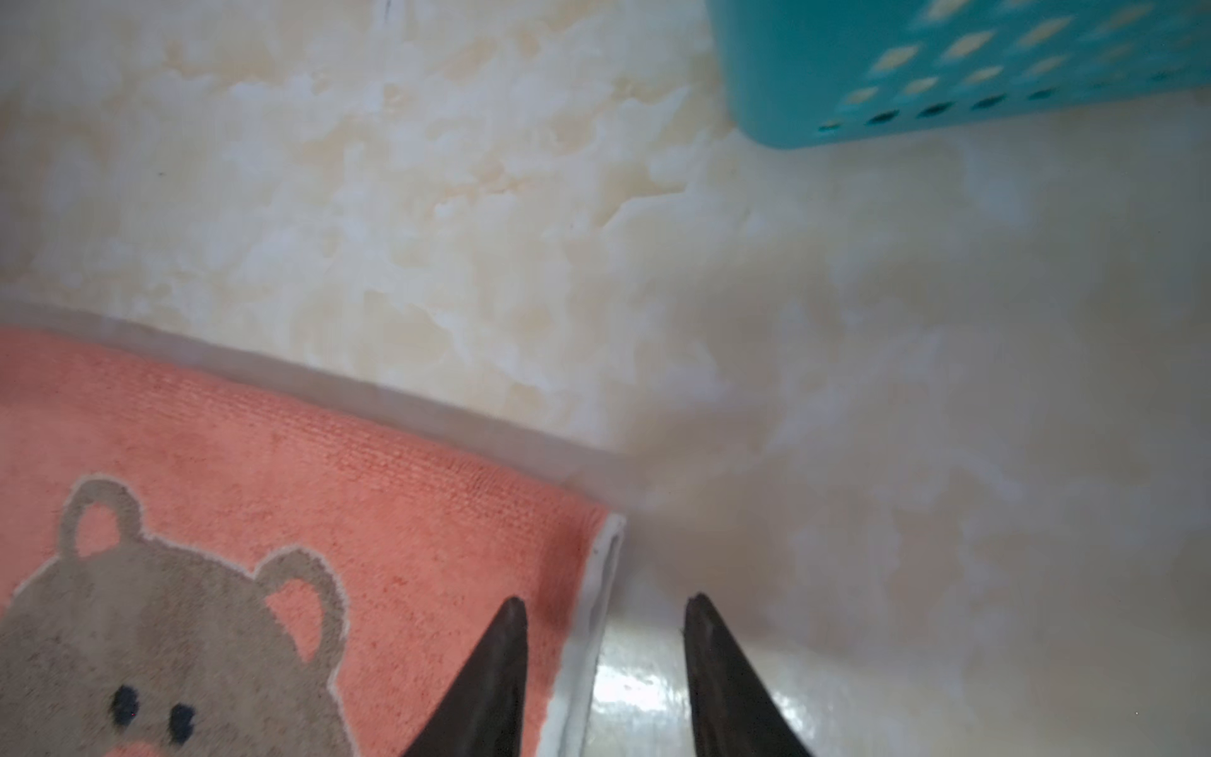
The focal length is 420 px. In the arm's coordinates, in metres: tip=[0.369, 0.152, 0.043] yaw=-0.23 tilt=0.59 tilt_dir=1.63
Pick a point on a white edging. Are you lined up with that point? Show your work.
White edging: pixel (593, 590)
Where the gripper would land: (607, 595)
Gap right in the image ≈ -0.002 m
Gap up in the image ≈ 0.001 m
Image right, in the arm's axes = (cos(yaw), sin(yaw)) = (cos(-0.23), sin(-0.23)) = (0.974, -0.228)
Image up, in the arm's axes = (-sin(yaw), cos(yaw)) = (0.228, 0.974)
Move = gap right × image right + gap up × image up = -0.002 × (0.974, -0.228) + 0.001 × (0.228, 0.974) = (-0.002, 0.001) m
Goal = tip + move = (0.369, 0.152) + (-0.002, 0.001) = (0.367, 0.153) m
Length of the move = √((-0.002)² + 0.001²) = 0.002 m
Lined up (within 0.02 m)? 0.002 < 0.02, so yes
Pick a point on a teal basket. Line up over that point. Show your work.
Teal basket: pixel (918, 98)
Where the gripper would land: (607, 595)
Gap right in the image ≈ 0.070 m
Gap up in the image ≈ 0.104 m
Image right, in the arm's axes = (cos(yaw), sin(yaw)) = (cos(-0.23), sin(-0.23)) = (0.974, -0.228)
Image up, in the arm's axes = (-sin(yaw), cos(yaw)) = (0.228, 0.974)
Move = gap right × image right + gap up × image up = 0.070 × (0.974, -0.228) + 0.104 × (0.228, 0.974) = (0.092, 0.085) m
Goal = tip + move = (0.369, 0.152) + (0.092, 0.085) = (0.461, 0.237) m
Length of the move = √(0.092² + 0.085²) = 0.125 m
Lined up before the move (within 0.02 m)? 0.125 ≥ 0.02, so no
